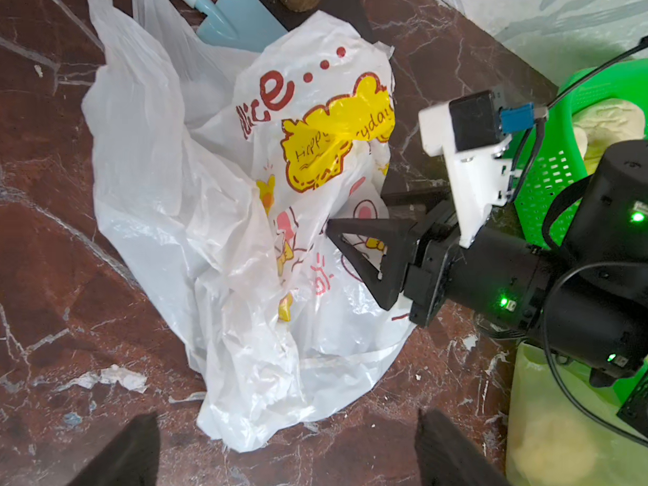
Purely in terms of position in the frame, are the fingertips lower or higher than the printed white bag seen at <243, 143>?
lower
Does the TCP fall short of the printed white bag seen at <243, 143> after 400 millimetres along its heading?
no
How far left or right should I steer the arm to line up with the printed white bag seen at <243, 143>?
left 30 millimetres
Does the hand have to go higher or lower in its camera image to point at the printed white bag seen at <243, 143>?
up
